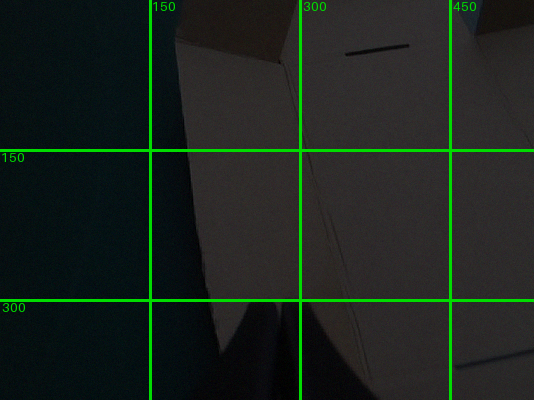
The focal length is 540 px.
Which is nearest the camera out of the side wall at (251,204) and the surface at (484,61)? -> the side wall at (251,204)
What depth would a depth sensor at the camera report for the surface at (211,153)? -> about 39.9 centimetres
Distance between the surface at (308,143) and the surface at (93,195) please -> about 17.2 centimetres
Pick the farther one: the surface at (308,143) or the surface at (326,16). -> the surface at (326,16)
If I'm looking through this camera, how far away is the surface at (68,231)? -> about 40.3 centimetres
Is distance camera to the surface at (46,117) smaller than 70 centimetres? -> yes
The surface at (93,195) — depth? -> about 41.8 centimetres
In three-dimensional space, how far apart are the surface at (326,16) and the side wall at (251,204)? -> about 21.7 centimetres
